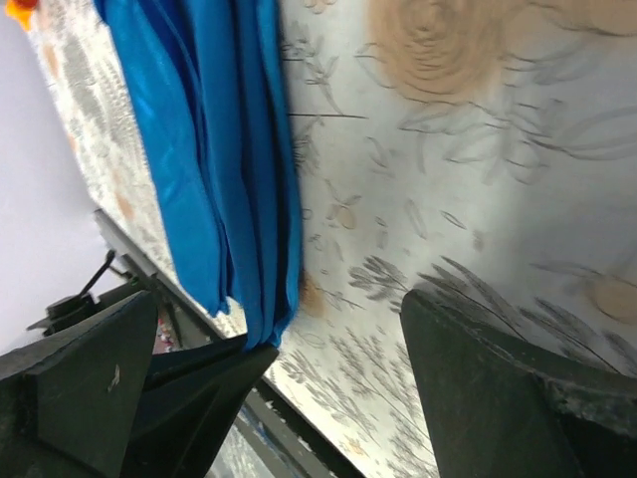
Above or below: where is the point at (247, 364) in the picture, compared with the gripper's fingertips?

Below.

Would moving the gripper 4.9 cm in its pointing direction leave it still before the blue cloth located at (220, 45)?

Yes.

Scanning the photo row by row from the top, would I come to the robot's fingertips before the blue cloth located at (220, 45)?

No.

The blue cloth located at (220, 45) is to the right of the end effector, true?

No.

